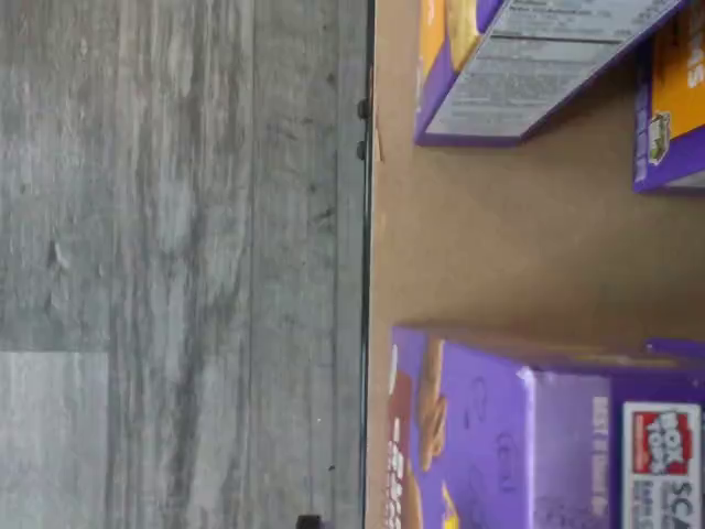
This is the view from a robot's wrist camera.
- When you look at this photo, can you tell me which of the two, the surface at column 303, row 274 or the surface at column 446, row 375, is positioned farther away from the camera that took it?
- The surface at column 303, row 274
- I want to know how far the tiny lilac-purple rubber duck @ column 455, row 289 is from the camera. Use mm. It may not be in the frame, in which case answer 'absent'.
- absent
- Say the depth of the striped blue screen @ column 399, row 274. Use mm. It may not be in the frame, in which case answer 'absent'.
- absent
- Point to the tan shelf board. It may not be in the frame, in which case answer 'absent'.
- column 518, row 254
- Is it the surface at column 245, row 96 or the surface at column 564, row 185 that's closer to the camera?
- The surface at column 564, row 185
